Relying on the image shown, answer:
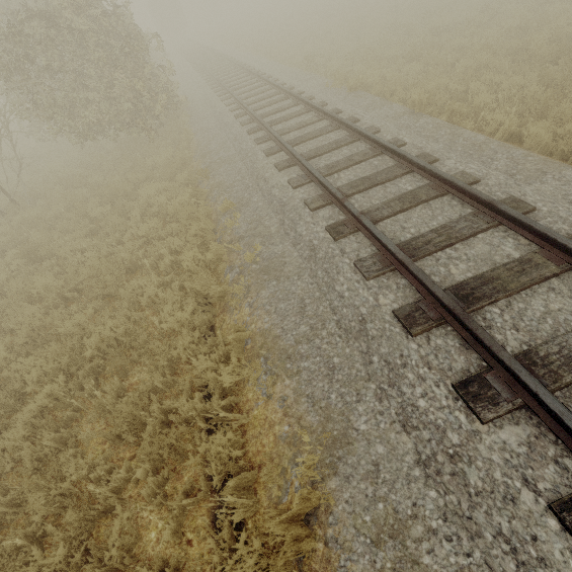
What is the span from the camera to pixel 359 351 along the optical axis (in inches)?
147

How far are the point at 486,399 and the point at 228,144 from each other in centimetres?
921

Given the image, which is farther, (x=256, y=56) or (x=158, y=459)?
(x=256, y=56)

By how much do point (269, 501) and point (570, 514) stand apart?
93.7 inches

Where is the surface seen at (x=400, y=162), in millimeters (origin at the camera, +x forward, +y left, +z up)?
(5962, -2119, 2301)

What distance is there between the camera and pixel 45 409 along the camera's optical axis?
469 centimetres

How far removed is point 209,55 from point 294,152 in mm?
22719

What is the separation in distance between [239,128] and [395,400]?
939 cm

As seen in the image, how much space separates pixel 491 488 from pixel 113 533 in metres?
3.32

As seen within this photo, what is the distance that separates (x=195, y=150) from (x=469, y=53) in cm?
949

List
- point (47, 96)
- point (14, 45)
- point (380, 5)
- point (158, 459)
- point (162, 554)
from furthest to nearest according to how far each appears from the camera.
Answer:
point (380, 5)
point (47, 96)
point (14, 45)
point (158, 459)
point (162, 554)

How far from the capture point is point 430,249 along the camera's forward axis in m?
4.28

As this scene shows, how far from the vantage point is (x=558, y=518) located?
231 cm

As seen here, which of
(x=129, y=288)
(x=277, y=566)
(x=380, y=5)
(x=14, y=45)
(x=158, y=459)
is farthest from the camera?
(x=380, y=5)

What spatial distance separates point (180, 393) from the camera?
4570 millimetres

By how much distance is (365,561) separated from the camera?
2.54 m

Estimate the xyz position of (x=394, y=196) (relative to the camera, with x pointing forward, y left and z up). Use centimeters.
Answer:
(529, -177, 147)

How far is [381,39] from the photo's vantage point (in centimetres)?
1432

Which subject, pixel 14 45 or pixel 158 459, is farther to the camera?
pixel 14 45

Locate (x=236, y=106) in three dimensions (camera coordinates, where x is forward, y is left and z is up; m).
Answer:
(11.53, 1.82, 6.55)

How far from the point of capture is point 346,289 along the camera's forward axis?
14.0 feet

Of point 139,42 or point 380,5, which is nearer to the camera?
point 139,42

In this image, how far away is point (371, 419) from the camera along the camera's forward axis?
320cm
